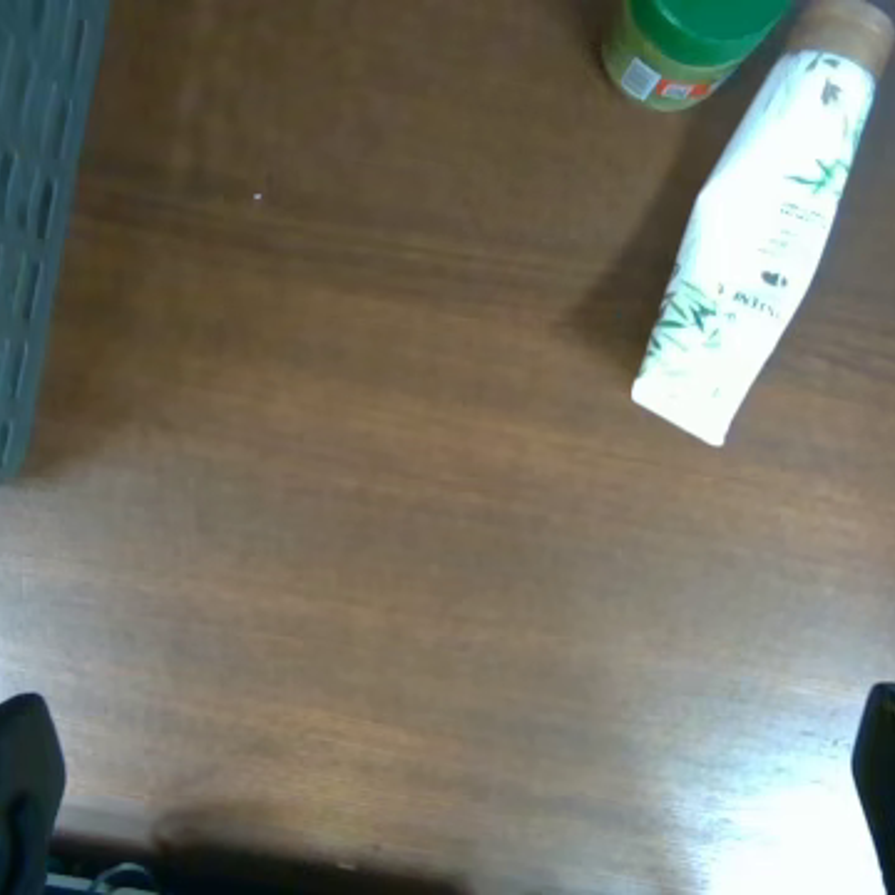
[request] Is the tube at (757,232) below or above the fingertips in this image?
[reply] Above.
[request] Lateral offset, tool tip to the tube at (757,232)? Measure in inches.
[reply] Right 5.5 inches.
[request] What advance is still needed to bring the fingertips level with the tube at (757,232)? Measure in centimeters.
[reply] 32.6 centimeters.
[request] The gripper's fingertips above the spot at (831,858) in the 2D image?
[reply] Yes.
